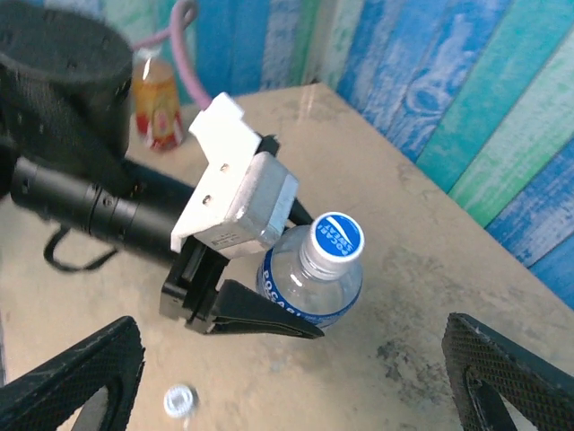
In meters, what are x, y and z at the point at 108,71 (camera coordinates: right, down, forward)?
(-0.077, -0.062, 0.151)

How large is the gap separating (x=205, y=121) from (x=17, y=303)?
40.6cm

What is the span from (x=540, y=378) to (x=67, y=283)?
498mm

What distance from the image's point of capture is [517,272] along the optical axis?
0.570 meters

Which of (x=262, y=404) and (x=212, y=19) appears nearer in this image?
(x=262, y=404)

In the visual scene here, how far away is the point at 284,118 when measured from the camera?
75.0 cm

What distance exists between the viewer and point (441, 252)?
0.573m

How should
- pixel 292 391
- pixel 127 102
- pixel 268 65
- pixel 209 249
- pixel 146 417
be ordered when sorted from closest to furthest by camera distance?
1. pixel 127 102
2. pixel 209 249
3. pixel 146 417
4. pixel 292 391
5. pixel 268 65

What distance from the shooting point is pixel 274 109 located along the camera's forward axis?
768 mm

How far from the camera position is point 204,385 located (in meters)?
0.386

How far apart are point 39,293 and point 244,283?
24.9cm

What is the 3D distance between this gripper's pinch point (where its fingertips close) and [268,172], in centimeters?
8.2

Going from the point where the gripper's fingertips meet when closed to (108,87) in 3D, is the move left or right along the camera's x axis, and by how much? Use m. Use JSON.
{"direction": "left", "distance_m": 0.079}

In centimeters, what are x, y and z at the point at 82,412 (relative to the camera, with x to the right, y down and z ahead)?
(-4.7, 4.6, 8.1)

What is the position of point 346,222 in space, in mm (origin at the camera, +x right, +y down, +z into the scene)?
(31, 5, 186)

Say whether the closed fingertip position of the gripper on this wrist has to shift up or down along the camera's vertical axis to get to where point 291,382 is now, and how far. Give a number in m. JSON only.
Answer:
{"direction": "down", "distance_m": 0.162}

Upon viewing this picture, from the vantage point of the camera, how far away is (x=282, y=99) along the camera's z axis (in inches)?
31.51

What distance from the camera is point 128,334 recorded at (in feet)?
0.291

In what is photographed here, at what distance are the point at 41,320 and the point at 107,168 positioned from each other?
1.093ft

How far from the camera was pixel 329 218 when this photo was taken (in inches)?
7.29

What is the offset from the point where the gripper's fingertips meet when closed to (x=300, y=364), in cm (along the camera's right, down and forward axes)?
(1.5, 14.7, 32.4)

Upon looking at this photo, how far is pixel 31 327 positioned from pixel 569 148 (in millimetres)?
741

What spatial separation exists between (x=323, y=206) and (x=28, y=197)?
0.452 meters

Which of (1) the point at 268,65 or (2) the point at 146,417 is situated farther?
(1) the point at 268,65

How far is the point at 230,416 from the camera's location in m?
0.371

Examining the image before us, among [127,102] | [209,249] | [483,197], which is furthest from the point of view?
[483,197]

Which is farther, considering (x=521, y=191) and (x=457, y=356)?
(x=521, y=191)
